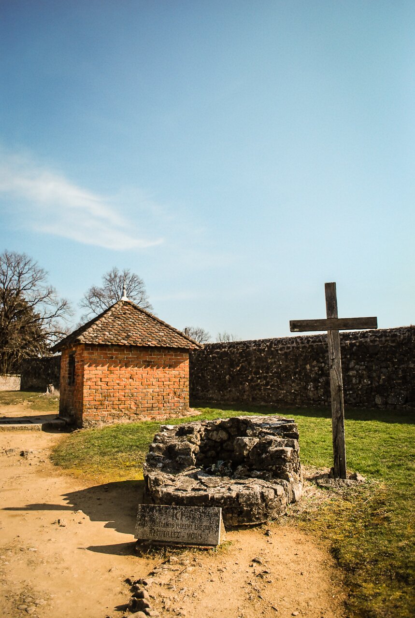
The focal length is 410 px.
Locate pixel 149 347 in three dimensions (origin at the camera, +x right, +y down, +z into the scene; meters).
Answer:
(-2.22, 1.48, 15.41)

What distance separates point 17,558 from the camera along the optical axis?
4.88m

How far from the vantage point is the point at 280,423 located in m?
8.12

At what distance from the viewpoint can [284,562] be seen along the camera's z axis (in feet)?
15.4

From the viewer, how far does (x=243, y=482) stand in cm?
628

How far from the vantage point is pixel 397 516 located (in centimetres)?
541

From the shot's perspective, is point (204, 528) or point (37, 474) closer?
point (204, 528)

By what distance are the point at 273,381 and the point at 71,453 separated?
9228 mm

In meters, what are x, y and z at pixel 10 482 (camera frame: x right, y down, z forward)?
(-4.04, 3.56, 8.31)

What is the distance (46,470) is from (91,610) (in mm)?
6144

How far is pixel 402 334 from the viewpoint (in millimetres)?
13391

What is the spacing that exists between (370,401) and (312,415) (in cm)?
202

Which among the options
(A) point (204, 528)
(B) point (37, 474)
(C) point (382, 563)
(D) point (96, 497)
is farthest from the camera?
(B) point (37, 474)

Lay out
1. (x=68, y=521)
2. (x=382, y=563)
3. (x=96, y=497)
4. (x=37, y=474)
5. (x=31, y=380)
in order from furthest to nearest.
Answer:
(x=31, y=380) → (x=37, y=474) → (x=96, y=497) → (x=68, y=521) → (x=382, y=563)

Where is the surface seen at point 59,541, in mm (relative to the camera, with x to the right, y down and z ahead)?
(-1968, 3103, 5398)

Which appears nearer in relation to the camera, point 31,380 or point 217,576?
point 217,576

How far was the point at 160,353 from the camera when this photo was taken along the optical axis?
15.7m

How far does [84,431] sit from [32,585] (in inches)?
376

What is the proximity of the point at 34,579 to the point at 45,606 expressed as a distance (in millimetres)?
643

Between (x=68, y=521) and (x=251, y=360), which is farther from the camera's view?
(x=251, y=360)

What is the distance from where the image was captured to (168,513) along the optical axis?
5250 millimetres

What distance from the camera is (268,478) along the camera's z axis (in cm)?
649

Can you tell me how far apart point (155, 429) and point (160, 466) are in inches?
232
